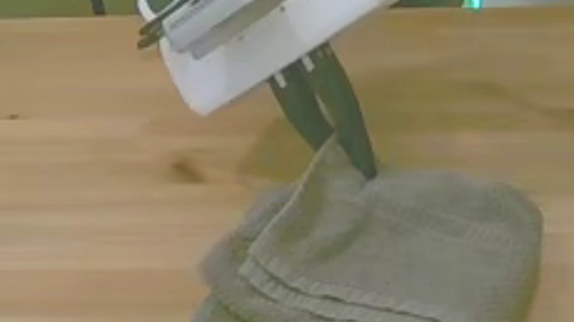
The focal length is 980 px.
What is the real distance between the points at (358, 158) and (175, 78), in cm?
15.8
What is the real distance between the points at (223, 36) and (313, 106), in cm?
8.4
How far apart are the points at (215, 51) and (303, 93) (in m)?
0.074
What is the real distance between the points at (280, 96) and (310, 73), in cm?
3.3
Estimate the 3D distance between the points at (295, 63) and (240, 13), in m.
0.055
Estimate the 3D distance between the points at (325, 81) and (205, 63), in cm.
10.1
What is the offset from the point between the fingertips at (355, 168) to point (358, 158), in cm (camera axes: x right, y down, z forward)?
0.2, -0.8, -1.4
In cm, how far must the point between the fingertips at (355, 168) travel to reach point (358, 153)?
1.7
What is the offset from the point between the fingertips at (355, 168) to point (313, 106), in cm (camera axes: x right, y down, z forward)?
-3.1, -4.6, 0.2
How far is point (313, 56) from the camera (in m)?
0.703
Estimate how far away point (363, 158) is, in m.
0.715
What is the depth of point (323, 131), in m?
0.721
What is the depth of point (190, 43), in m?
0.746
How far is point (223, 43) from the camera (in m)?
0.728
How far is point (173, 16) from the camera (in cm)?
73.2
